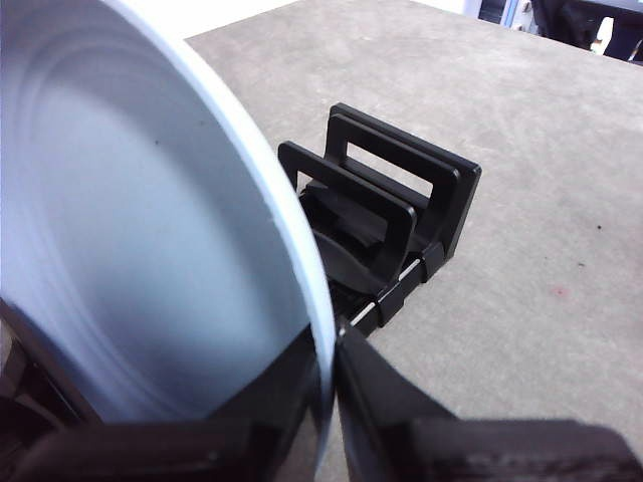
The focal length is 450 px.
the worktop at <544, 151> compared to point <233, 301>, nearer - Point <233, 301>.
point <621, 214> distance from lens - 0.375 m.
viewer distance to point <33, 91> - 0.151 m.
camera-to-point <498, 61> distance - 0.583 m.
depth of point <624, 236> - 0.356 m.
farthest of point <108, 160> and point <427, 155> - Point <427, 155>.
